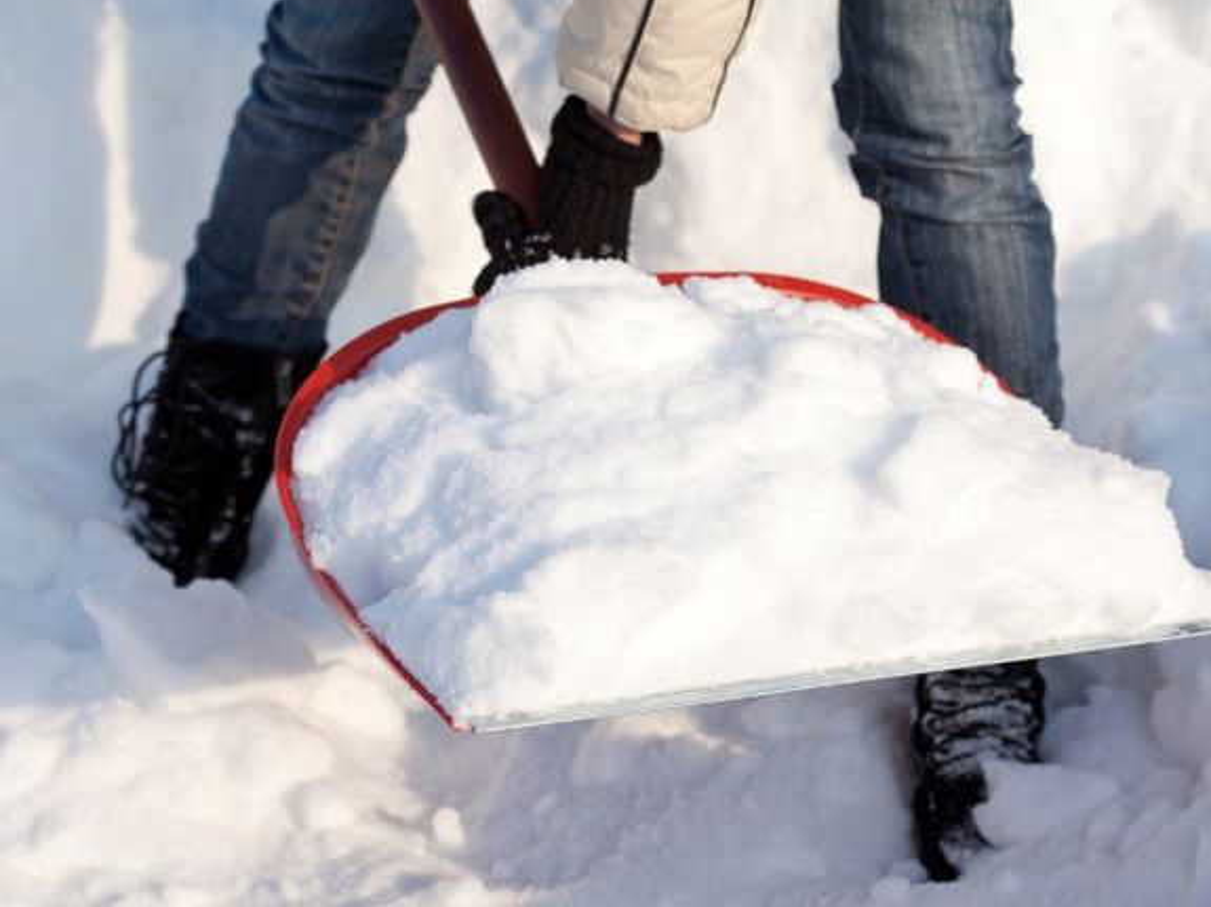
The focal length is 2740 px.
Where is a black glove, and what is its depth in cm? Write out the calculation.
Position in the image: (569, 198)
Edges: (474, 283), (653, 133)
Apparent size = √((653 - 474)² + (283 - 133)²) = 234 px
Actual size ≈ 14.9 cm
Depth = focal length · actual size / apparent size = 2740 · 14.9 / 234 = 174.5 cm
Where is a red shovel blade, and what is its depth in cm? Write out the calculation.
Position in the image: (384, 341)
Edges: (289, 525), (851, 291)
Apparent size = √((851 - 289)² + (525 - 291)²) = 609 px
Actual size ≈ 37.8 cm
Depth = focal length · actual size / apparent size = 2740 · 37.8 / 609 = 170.1 cm
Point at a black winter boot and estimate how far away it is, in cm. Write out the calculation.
Position in the image: (203, 451)
Edges: (169, 571), (232, 344)
Apparent size = √((232 - 169)² + (571 - 344)²) = 236 px
Actual size ≈ 17.8 cm
Depth = focal length · actual size / apparent size = 2740 · 17.8 / 236 = 206.7 cm
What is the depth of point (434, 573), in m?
1.485
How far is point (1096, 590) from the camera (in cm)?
149.7
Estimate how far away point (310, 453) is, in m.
1.622
